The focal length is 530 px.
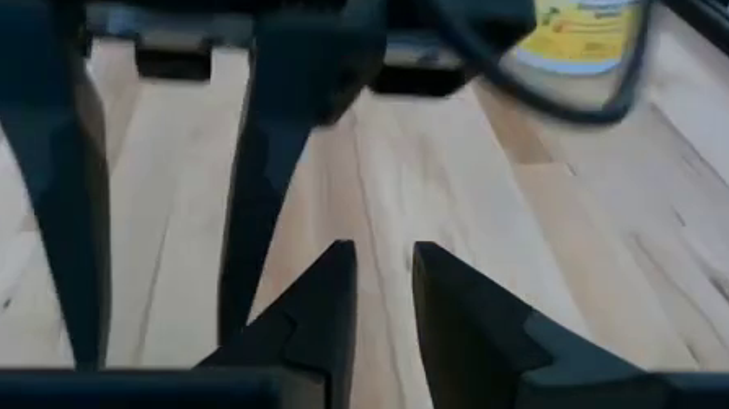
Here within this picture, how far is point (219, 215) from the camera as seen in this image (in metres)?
0.319

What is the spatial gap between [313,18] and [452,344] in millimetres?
72

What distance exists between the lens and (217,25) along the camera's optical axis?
0.127 m

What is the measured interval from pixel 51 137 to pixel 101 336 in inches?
1.68

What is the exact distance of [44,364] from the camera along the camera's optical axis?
0.249 metres

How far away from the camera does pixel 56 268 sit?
4.12 inches

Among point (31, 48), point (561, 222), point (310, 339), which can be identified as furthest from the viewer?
point (561, 222)

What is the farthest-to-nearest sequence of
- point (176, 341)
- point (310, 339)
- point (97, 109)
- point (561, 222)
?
point (561, 222) → point (176, 341) → point (97, 109) → point (310, 339)

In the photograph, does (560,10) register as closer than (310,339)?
No

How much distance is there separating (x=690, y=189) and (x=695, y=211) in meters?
0.019

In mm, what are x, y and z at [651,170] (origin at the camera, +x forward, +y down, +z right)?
(355, -23, 187)

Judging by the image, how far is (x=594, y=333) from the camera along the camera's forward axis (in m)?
0.270

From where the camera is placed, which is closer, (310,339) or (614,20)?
(310,339)

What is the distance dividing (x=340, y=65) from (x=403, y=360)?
0.177 metres

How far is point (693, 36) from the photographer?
481 mm

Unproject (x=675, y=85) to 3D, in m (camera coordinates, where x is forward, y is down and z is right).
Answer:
(0.425, -0.095, 0.245)

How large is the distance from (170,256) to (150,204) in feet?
0.154

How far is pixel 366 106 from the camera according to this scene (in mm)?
397

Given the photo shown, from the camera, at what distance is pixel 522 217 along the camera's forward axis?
1.061ft

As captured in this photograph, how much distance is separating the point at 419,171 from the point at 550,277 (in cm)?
10.4

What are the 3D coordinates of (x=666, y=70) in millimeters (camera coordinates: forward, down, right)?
(441, -110, 247)

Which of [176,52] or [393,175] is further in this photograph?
[393,175]

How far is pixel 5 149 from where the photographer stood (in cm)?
35.7
